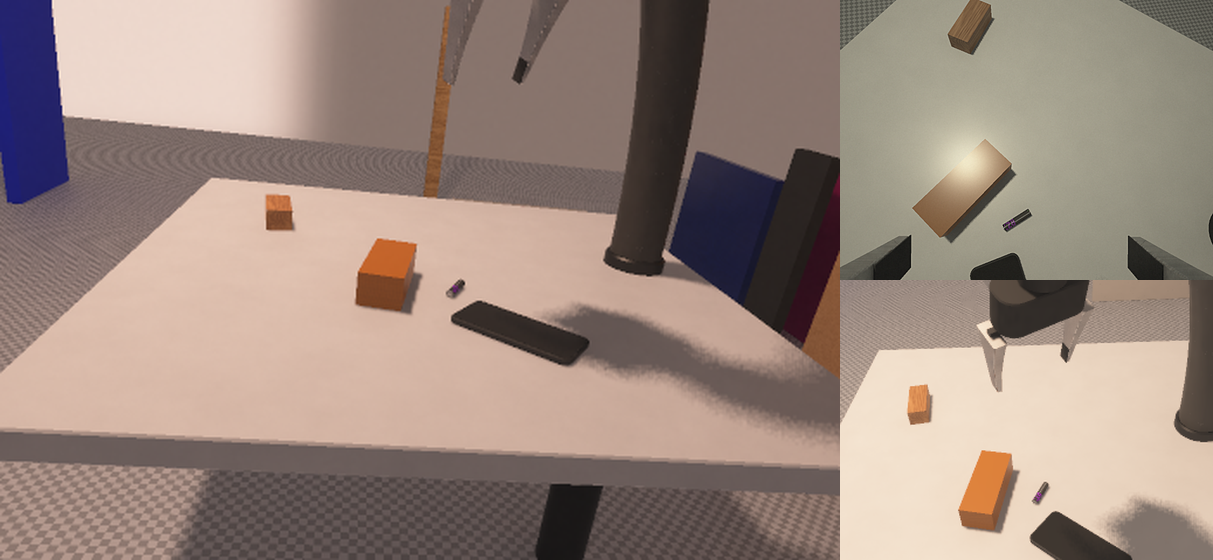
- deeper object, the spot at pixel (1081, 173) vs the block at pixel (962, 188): The spot at pixel (1081, 173)
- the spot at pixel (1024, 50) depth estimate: 17.4 in
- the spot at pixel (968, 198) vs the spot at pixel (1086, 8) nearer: The spot at pixel (968, 198)
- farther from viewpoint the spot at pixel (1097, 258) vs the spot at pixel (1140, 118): The spot at pixel (1140, 118)
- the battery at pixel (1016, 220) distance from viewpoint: 13.5 in
